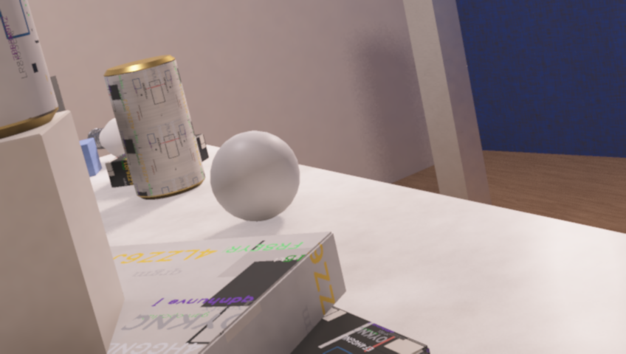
Prompt: what is distance of point (61, 169) to the camera
(Unit: m)
Response: 0.345 meters

Prompt: What's the distance to the can at (155, 127) from the camera position (m)?
Response: 0.777 meters

Prompt: I want to know how far the ball at (255, 175) is from the camera. (Unit: m)
Response: 0.616 meters

